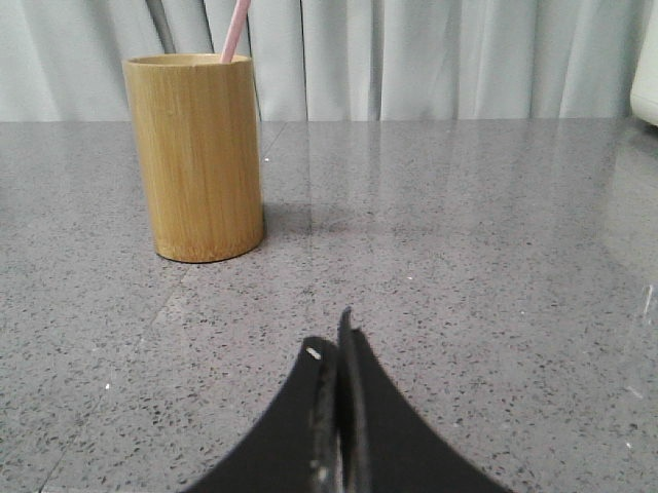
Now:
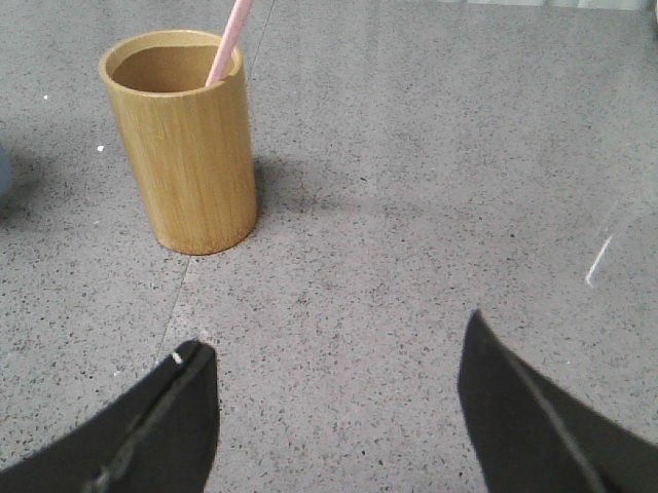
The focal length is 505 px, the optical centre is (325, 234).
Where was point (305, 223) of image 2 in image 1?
[312, 241]
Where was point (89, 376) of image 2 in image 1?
[64, 352]
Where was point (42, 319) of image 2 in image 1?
[24, 311]
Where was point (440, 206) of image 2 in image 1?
[450, 227]
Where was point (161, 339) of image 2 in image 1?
[150, 322]
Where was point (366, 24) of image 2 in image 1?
[368, 132]
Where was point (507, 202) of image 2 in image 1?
[519, 223]
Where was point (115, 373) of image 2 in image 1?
[94, 349]
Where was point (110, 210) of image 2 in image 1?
[115, 237]
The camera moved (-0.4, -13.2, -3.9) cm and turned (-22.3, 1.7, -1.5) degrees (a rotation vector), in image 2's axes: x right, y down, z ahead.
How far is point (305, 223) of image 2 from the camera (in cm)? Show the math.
Same point in image 1: (312, 241)
Lens distortion: small
Corrected for the turn = (312, 241) rotated by (22.3, -1.7, 1.5) degrees = (298, 34)
Disparity in y = 34 − 223 = -189 px
Pixels from centre = 34 − 234 = -200 px
Depth = (focal length × move down − pixels from centre × move ahead) / disparity = (505 × (-13.2) − (-200) × (-3.9)) / (-189) = (-6666 − 780) / (-189) = -7446 / (-189) = 39.4 cm
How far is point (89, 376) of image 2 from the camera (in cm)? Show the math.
Same point in image 1: (64, 352)
Lens distortion: small
Corrected for the turn = (64, 352) rotated by (22.3, -1.7, 1.5) degrees = (47, 146)
Disparity in y = 146 − 376 = -230 px
Pixels from centre = 146 − 234 = -88 px
Depth = (focal length × move down − pixels from centre × move ahead) / disparity = (505 × (-13.2) − (-88) × (-3.9)) / (-230) = (-6666 − 343.2) / (-230) = -7009.2 / (-230) = 30.5 cm
